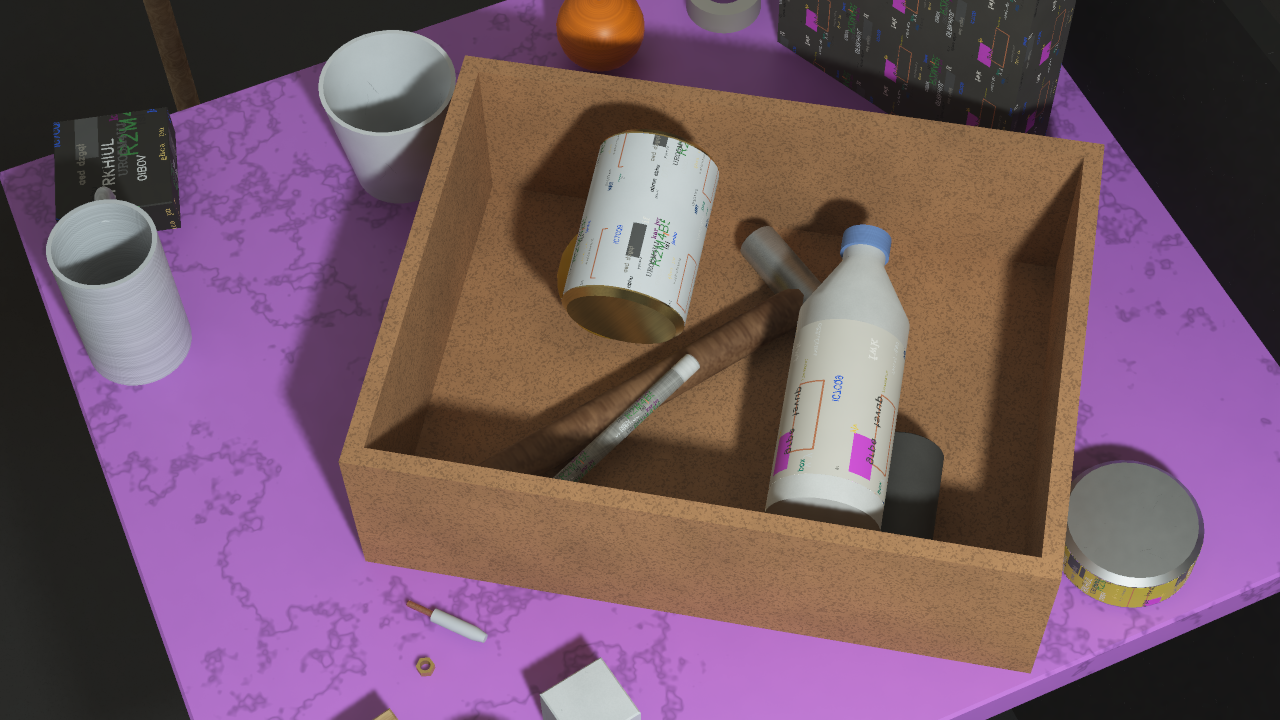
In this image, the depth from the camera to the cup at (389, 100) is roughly one hundred forty-four centimetres.
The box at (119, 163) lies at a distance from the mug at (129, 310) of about sixteen centimetres.
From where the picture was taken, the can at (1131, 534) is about one hundred twenty-five centimetres away.
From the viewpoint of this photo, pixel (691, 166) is one hundred twenty-six centimetres away.
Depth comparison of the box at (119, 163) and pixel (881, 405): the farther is the box at (119, 163).
